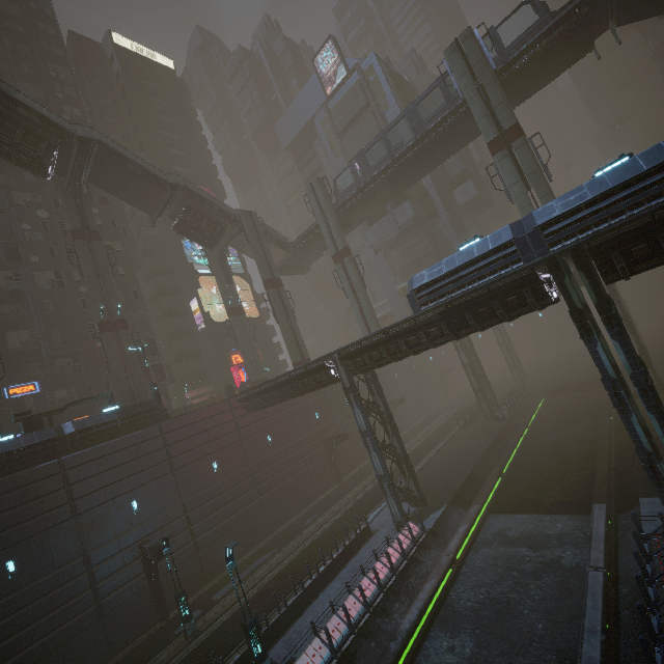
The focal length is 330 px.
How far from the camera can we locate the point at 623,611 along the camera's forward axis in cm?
1206

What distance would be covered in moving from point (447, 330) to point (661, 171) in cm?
935

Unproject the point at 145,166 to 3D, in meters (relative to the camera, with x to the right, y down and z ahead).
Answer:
(-17.05, -15.15, 30.39)

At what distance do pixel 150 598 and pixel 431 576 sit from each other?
1809 centimetres

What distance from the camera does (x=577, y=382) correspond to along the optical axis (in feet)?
125

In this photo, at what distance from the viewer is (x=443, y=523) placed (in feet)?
68.3

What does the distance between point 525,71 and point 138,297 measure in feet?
134

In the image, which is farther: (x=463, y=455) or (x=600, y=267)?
(x=463, y=455)

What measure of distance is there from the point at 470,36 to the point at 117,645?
4568 centimetres

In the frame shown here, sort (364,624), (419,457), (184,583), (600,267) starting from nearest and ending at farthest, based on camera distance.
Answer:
(600,267) → (364,624) → (184,583) → (419,457)

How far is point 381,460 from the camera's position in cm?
2145

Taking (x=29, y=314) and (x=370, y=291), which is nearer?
(x=29, y=314)

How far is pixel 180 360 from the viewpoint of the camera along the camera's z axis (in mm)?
42688

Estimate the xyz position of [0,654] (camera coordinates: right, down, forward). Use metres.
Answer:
(-16.60, 16.13, 16.62)

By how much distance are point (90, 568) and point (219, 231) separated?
2907cm

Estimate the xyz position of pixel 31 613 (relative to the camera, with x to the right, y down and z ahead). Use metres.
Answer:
(-16.06, 15.06, 17.75)

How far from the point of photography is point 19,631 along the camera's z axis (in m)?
17.4

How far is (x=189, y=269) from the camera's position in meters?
43.4

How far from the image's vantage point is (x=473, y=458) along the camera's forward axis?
92.1 feet

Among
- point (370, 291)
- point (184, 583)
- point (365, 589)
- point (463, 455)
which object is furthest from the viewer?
point (370, 291)

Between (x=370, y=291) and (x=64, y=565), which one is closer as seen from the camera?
(x=64, y=565)

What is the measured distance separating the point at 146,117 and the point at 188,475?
49.3 metres

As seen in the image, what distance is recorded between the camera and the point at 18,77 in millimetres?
37906
